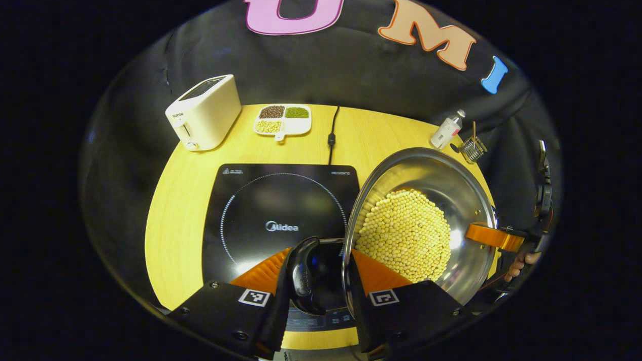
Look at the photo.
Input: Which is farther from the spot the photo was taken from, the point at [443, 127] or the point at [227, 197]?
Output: point at [443, 127]
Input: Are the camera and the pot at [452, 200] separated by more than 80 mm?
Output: Yes
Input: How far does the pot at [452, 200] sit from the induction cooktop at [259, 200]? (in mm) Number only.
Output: 324
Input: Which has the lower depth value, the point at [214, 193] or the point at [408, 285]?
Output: point at [408, 285]
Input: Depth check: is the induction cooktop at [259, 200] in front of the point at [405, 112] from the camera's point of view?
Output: Yes
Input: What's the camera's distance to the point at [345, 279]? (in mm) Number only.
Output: 101
